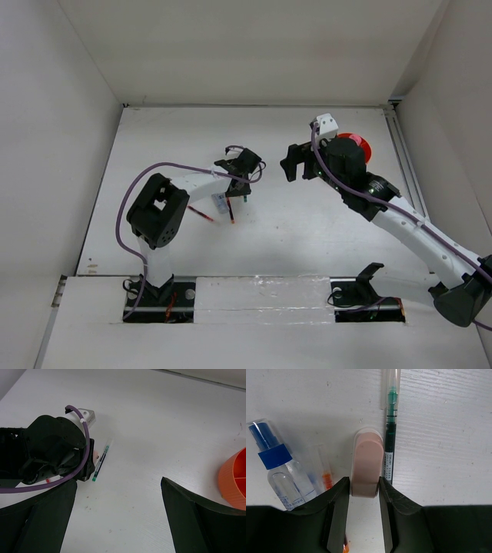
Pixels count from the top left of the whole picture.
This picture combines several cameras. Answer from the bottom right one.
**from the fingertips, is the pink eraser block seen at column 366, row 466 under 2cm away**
Nope

